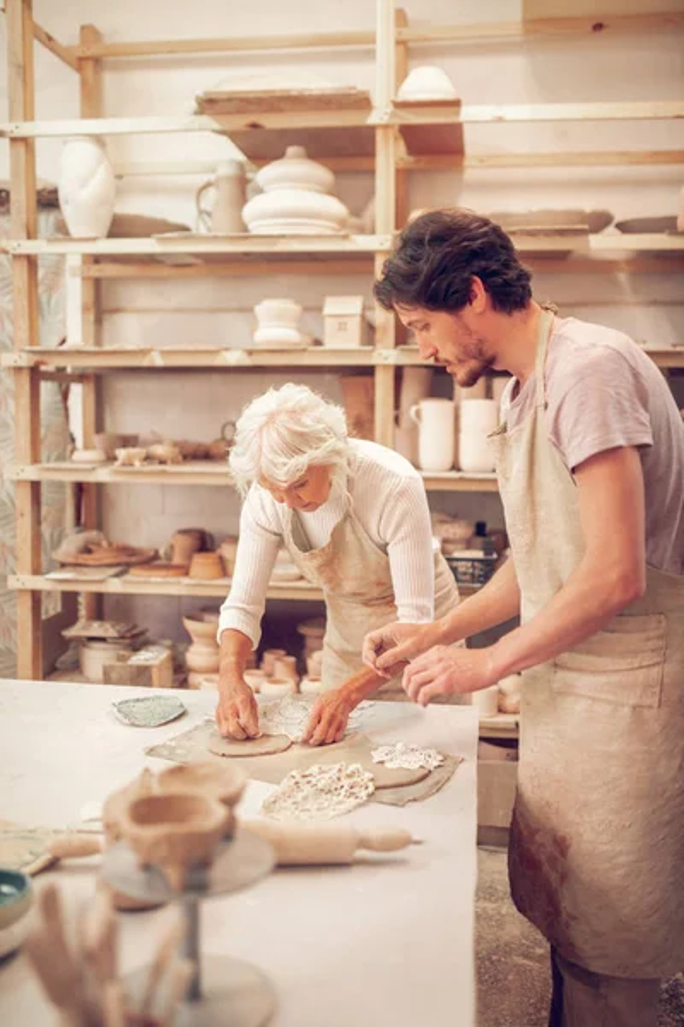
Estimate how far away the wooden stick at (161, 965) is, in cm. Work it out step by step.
Opposite edges: (180, 916), (154, 1026)
Actual size ≈ 9.7 cm
Size in pixels = √((180 - 154)² + (1026 - 916)²) = 113 px
Focal length ≈ 950 px
Depth = focal length × actual size / size in pixels = 950 × 9.7 / 113 = 81.5 cm
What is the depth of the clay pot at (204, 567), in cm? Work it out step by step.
Opposite edges: (188, 571), (225, 571)
Actual size ≈ 14.6 cm
Size in pixels = 225 - 188 = 37 px
Depth = focal length × actual size / size in pixels = 950 × 14.6 / 37 = 374.9 cm
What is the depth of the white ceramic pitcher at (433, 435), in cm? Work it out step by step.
Opposite edges: (433, 398), (432, 473)
Actual size ≈ 28.0 cm
Size in pixels = √((433 - 432)² + (473 - 398)²) = 75 px
Depth = focal length × actual size / size in pixels = 950 × 28.0 / 75 = 354.7 cm
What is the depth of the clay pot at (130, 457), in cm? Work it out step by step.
Opposite edges: (115, 456), (147, 457)
Actual size ≈ 12.5 cm
Size in pixels = √((147 - 115)² + (457 - 456)²) = 32 px
Depth = focal length × actual size / size in pixels = 950 × 12.5 / 32 = 371.1 cm
